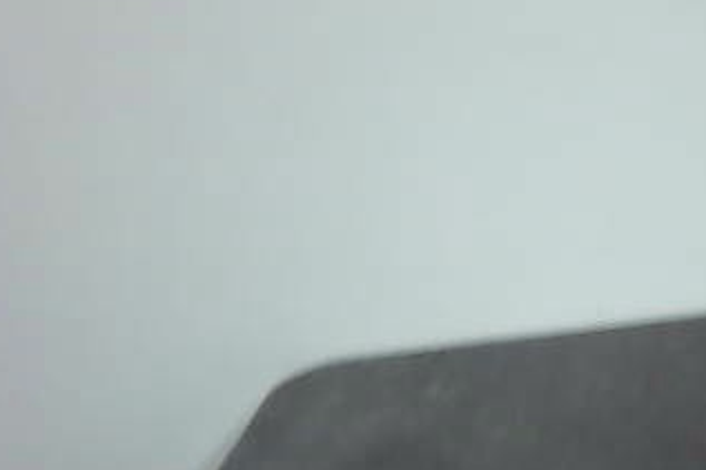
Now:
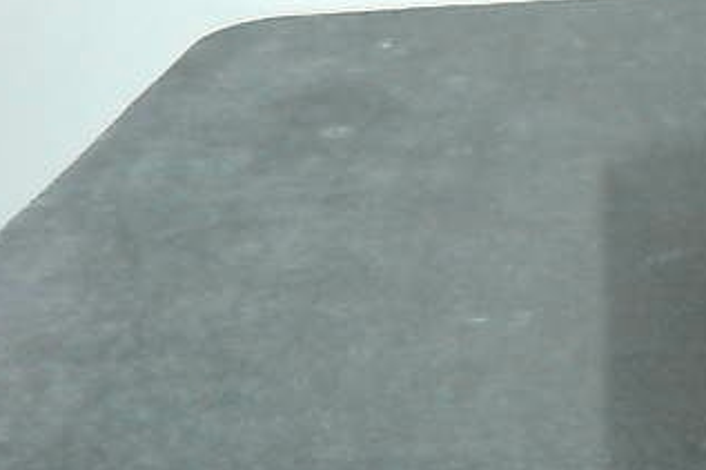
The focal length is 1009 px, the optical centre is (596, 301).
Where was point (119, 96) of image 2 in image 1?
[196, 438]
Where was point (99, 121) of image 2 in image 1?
[177, 460]
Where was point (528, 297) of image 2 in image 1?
out of view
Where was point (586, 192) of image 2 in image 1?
out of view
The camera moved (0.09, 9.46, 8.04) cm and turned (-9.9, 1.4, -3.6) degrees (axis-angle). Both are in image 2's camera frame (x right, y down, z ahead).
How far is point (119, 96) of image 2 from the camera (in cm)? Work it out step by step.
In image 1: (196, 438)
Lens distortion: small
Corrected for the turn = (196, 438) rotated by (9.9, -1.4, 3.6) degrees = (167, 237)
Parallax in y = 237 - 96 = 141 px
Pixels from centre = 237 - 301 = -64 px
Depth = (focal length · move down - pixels from centre · move ahead) / parallax = (1009 · 9.46 - (-64) · 8.04) / 141 = (9545.14 - (-514.56)) / 141 = 10059.7 / 141 = 71.3 cm
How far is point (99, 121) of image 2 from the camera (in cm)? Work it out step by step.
In image 1: (177, 460)
Lens distortion: small
Corrected for the turn = (177, 460) rotated by (9.9, -1.4, 3.6) degrees = (148, 258)
Parallax in y = 258 - 121 = 137 px
Pixels from centre = 258 - 301 = -43 px
Depth = (focal length · move down - pixels from centre · move ahead) / parallax = (1009 · 9.46 - (-43) · 8.04) / 137 = (9545.14 - (-345.72)) / 137 = 9890.86 / 137 = 72.2 cm
